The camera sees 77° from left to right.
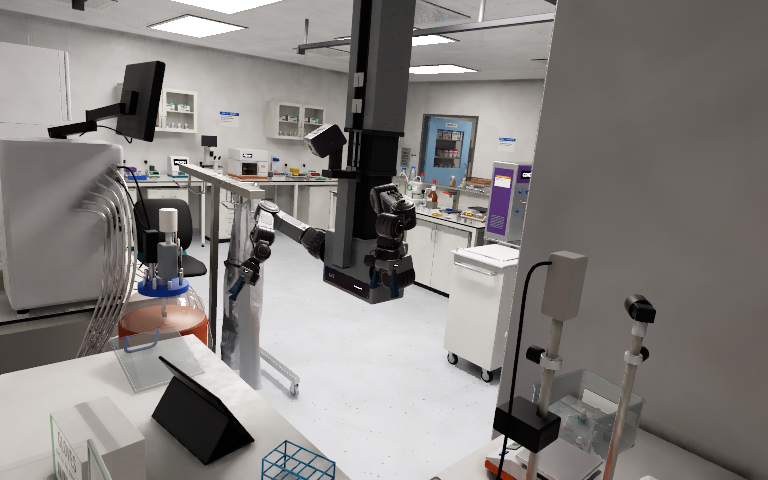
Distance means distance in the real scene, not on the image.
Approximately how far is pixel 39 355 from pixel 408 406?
210.2 centimetres

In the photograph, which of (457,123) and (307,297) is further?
(457,123)

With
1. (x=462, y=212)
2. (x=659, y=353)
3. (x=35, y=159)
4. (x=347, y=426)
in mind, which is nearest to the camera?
(x=659, y=353)

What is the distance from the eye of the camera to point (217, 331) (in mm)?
4061

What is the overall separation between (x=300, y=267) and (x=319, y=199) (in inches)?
78.95

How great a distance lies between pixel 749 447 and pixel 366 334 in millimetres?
3171

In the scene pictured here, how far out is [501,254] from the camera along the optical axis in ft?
12.015

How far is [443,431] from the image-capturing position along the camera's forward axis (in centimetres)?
295.3

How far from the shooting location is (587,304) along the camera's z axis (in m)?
1.613

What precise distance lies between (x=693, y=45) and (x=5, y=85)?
3918 millimetres

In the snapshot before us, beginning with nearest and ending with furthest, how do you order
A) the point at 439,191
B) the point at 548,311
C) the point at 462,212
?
the point at 548,311 → the point at 462,212 → the point at 439,191

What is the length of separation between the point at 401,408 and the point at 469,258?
3.760ft

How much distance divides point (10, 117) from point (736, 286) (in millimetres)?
4130

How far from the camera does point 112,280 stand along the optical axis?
2138 mm

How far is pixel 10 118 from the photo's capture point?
3.310 metres

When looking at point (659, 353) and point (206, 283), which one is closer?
point (659, 353)

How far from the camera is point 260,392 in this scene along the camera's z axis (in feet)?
10.512

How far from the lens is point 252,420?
1371 mm

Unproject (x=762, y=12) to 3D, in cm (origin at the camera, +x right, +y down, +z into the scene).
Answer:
(94.4, -56.8, 121.5)

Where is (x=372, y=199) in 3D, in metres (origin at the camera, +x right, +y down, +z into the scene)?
(-0.036, -0.126, 1.511)

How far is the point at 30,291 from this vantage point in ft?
6.376

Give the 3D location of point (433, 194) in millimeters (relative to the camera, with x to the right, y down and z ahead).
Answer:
(584, -537, 5743)

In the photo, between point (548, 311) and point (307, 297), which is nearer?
point (548, 311)
